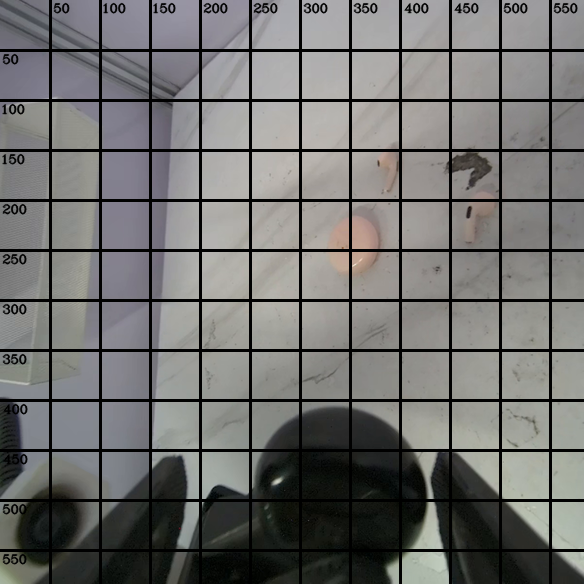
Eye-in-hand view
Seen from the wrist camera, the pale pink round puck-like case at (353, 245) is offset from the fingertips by 3.9 cm to the right.
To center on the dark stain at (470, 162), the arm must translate right.
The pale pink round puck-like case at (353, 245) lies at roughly 28.2 cm from the camera.
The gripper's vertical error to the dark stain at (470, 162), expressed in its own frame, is 5.6 cm up.
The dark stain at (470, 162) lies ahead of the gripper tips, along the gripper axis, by 19.0 cm.
